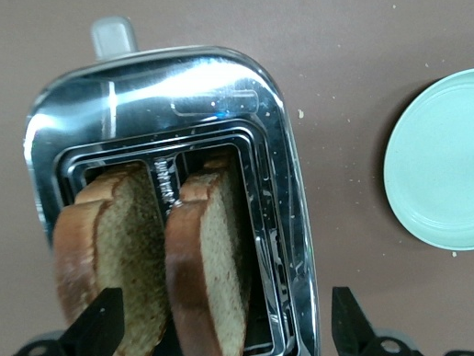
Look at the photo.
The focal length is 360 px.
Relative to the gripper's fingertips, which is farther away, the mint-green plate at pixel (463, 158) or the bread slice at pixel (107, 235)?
mint-green plate
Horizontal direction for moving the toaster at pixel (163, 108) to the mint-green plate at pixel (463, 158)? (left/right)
right
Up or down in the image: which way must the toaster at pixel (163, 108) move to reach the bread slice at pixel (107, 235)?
down
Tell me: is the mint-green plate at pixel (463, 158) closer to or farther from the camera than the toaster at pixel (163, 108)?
farther
